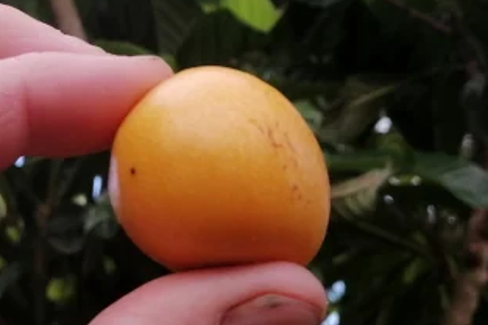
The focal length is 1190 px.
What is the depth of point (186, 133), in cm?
20.1
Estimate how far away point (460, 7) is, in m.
0.273
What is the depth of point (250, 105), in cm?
20.4
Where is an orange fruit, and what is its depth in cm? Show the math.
Location: (219, 174)
Endpoints: (116, 136), (328, 213)
Apparent size = √((328 - 116)² + (213 - 136)²) = 226 px
Real size ≈ 3.8 cm
Depth = focal length · real size / apparent size = 1190 · 3.8 / 226 = 20.0 cm
